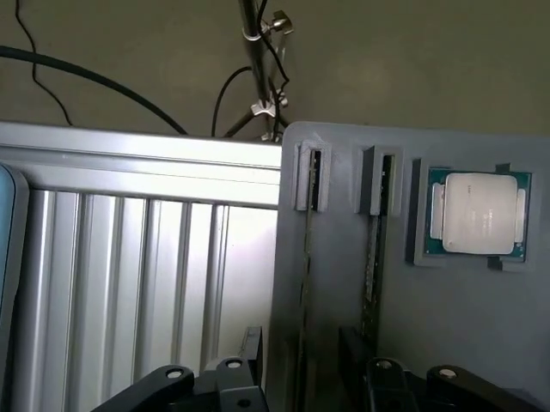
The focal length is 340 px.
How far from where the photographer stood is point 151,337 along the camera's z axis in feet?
0.647

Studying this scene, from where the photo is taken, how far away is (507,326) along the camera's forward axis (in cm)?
18.9

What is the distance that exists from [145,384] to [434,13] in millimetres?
1270

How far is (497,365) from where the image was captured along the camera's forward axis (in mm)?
189

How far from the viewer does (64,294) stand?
197mm

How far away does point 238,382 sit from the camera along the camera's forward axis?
0.293ft

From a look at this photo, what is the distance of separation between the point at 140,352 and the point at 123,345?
1.1 centimetres

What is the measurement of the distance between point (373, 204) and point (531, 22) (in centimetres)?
128.3

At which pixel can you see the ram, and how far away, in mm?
(307, 249), 185 mm

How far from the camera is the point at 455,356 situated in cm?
19.0

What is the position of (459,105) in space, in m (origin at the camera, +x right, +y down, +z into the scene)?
(0.574, -0.326, 1.040)

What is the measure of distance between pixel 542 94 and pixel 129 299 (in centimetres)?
131.2

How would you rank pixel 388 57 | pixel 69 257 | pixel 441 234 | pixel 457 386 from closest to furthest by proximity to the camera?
pixel 457 386, pixel 441 234, pixel 69 257, pixel 388 57

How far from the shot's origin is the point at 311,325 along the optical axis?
0.622 ft

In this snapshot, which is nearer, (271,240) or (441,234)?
(441,234)

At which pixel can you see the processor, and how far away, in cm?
(479, 214), 17.5 cm

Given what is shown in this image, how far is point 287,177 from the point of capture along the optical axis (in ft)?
0.614

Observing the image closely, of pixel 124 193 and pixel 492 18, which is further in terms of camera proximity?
pixel 492 18

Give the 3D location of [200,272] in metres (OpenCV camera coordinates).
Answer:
(-0.043, 0.037, 0.198)
